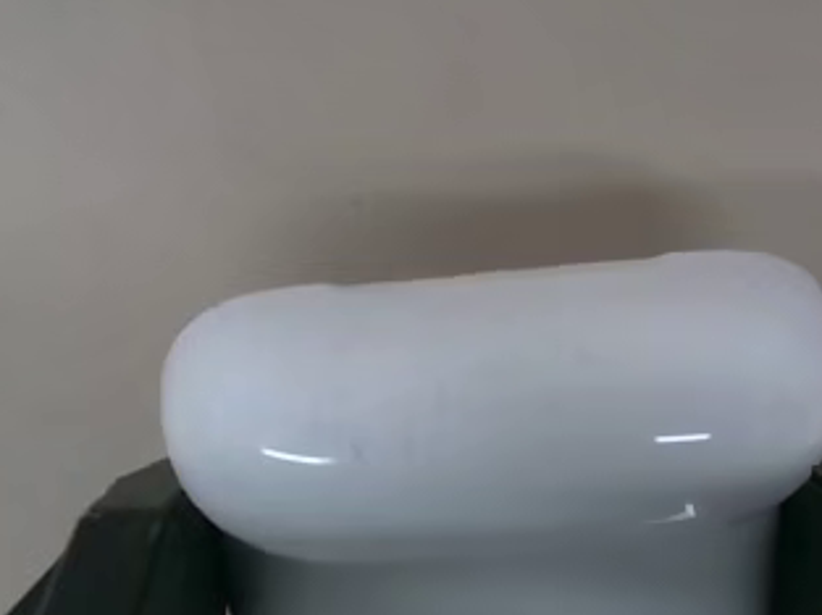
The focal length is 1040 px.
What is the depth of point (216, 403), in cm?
7.8
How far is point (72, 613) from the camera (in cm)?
6.9
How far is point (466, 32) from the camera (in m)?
0.09
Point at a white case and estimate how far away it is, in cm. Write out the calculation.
Location: (502, 490)
Opposite edges: (235, 539), (794, 489)
Apparent span = √((794 − 235)² + (539 − 489)²) = 561 px
True span ≈ 4.4 cm
Depth = focal length × true span / apparent span = 1040 × 4.4 / 561 = 8.2 cm
